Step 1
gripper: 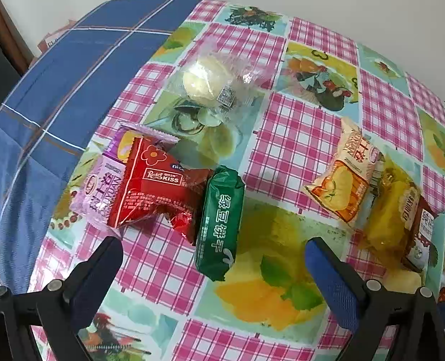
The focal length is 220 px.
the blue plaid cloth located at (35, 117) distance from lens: 222 millimeters.
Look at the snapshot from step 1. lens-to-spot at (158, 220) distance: 186 millimeters.
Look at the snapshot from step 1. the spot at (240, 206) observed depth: 147 millimeters.
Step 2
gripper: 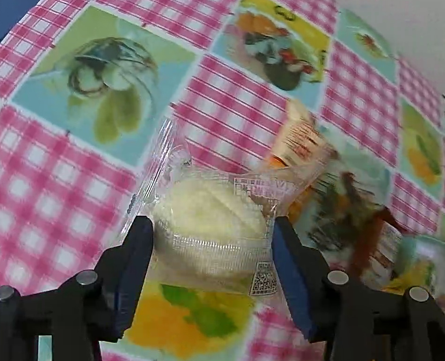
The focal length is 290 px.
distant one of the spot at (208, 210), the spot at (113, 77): The spot at (113, 77).
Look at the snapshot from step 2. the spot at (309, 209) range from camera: 239 millimeters.
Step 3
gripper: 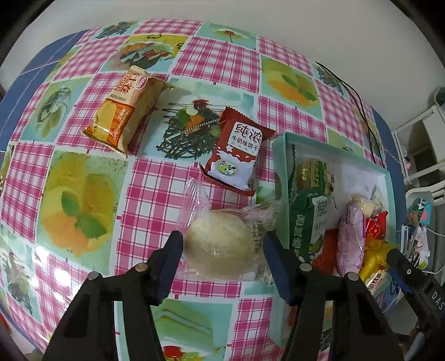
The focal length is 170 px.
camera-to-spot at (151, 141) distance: 160 millimeters.
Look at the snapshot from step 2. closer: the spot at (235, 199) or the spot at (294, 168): The spot at (235, 199).
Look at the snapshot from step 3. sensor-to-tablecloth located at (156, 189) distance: 151 millimeters.
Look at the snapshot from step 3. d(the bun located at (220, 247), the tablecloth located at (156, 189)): 80 millimeters.
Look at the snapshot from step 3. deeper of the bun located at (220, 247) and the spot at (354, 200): The spot at (354, 200).
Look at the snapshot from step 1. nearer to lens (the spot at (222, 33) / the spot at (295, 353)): The spot at (295, 353).
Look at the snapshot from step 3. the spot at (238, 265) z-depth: 123 millimeters.
